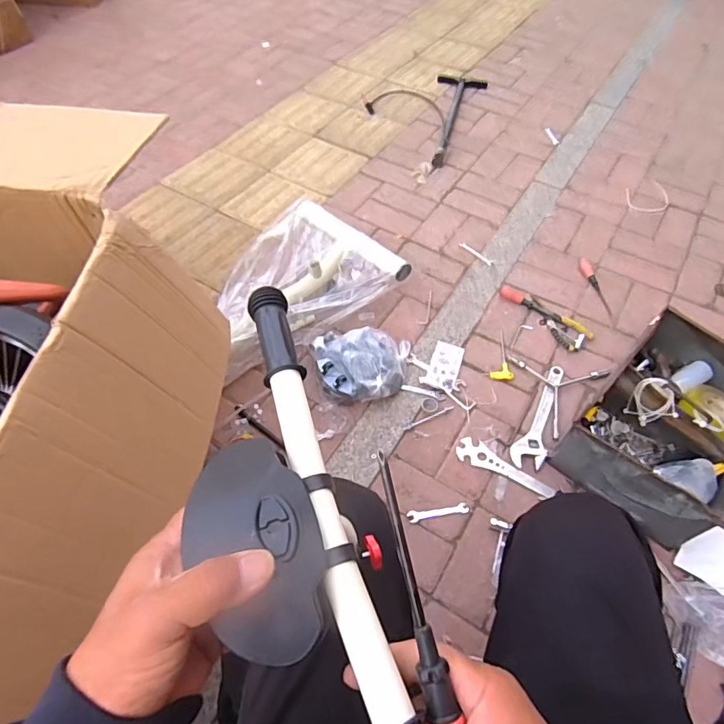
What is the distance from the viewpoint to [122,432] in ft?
1.85

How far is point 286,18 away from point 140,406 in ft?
7.12

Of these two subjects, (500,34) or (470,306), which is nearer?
(470,306)

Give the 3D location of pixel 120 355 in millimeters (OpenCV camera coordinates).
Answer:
(-288, -8, 584)

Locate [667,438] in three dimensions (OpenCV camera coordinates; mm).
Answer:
(632, 158, 1016)

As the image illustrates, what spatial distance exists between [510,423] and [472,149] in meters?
0.99

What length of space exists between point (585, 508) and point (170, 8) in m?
2.44

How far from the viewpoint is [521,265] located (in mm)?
1341

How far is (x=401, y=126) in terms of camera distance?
1.68 m

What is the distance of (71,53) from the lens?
1851mm

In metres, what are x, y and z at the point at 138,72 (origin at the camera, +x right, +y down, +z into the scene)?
(-0.835, -1.084, 1.835)

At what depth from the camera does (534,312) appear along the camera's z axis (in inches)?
49.33

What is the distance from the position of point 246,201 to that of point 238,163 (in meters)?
0.18

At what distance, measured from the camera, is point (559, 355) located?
1.19 metres

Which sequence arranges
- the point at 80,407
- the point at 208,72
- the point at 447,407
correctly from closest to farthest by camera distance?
the point at 80,407 < the point at 447,407 < the point at 208,72

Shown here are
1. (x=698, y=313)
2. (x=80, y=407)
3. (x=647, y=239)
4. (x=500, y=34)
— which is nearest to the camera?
(x=80, y=407)

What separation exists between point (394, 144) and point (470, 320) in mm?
744

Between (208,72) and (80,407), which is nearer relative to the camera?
(80,407)

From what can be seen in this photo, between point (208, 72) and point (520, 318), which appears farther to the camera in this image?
point (208, 72)

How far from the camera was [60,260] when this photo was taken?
0.75m

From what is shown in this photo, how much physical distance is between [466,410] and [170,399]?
657 mm

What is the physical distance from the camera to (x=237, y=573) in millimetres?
245

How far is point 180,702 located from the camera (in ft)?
0.85
